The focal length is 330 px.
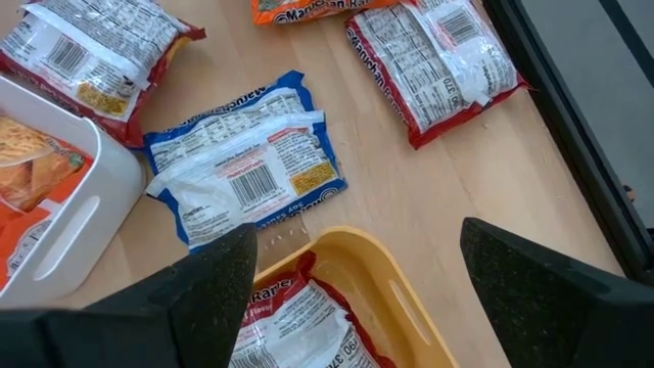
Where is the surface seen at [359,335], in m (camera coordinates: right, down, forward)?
(0.023, 0.105, 0.228)

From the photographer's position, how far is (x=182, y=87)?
0.294 metres

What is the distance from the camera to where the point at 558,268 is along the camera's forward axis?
0.225ft

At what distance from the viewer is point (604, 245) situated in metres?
0.288

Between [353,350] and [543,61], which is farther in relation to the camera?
[543,61]

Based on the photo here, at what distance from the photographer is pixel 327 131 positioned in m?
0.293

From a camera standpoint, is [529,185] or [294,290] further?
[529,185]

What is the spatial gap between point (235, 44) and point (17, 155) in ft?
0.610

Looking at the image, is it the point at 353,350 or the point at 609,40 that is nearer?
the point at 353,350

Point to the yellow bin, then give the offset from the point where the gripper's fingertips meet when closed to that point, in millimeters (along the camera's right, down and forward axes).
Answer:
(378,268), offset (25, 39, 116)

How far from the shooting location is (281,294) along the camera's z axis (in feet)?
0.737

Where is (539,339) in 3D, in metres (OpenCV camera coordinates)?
(0.046, 0.034, 0.071)

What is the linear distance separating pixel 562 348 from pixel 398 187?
225 mm

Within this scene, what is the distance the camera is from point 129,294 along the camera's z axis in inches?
2.54

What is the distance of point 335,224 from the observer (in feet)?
0.913

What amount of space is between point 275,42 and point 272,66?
25 mm

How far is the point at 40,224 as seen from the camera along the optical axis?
23.9 cm

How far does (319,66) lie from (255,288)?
19.9 centimetres
